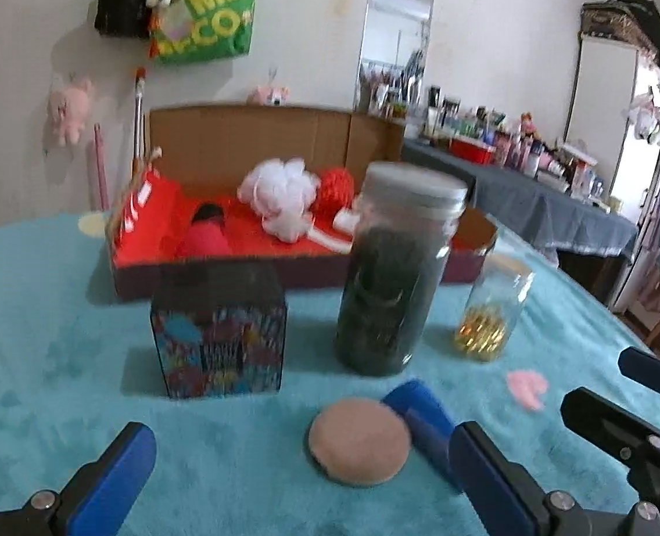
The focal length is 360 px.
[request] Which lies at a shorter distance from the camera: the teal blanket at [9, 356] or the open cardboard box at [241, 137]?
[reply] The teal blanket
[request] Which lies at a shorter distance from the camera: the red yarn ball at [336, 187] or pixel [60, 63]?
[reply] The red yarn ball at [336, 187]
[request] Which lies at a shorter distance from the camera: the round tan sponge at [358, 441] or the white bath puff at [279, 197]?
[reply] The round tan sponge
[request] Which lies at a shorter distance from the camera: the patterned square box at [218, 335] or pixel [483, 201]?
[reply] The patterned square box at [218, 335]
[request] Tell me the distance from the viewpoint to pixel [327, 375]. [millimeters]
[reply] ~218 mm
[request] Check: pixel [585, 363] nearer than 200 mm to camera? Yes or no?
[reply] No
